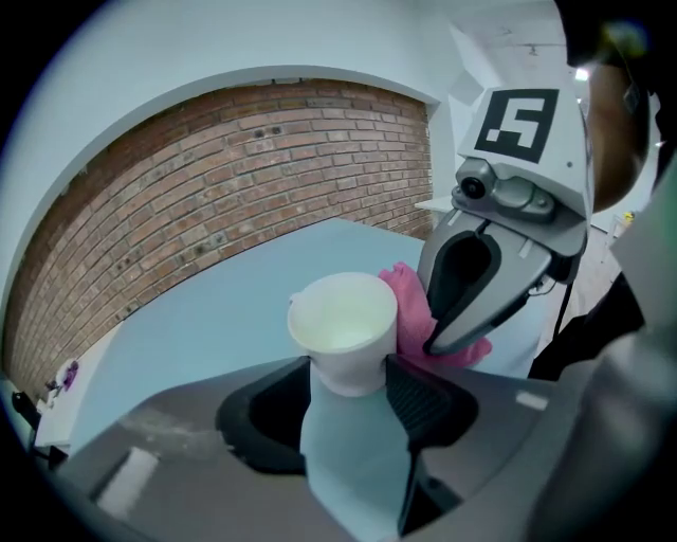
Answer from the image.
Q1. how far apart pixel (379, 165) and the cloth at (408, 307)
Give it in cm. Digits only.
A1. 92.8

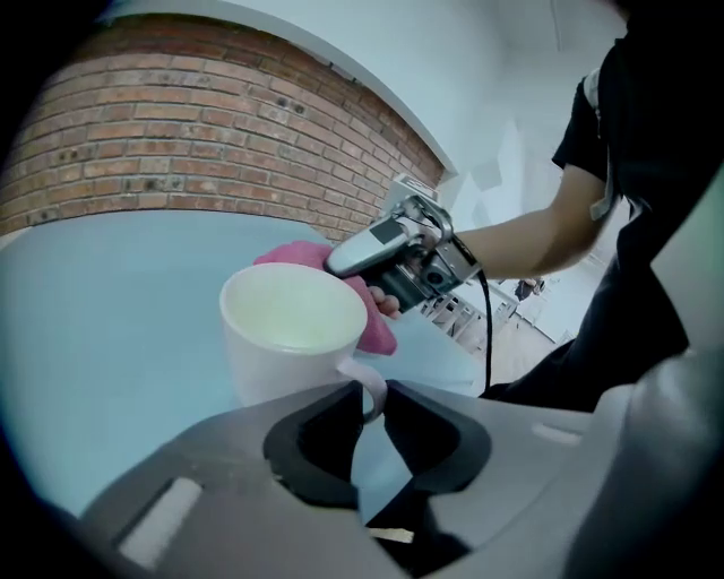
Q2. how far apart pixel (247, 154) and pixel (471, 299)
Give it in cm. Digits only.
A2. 104.6

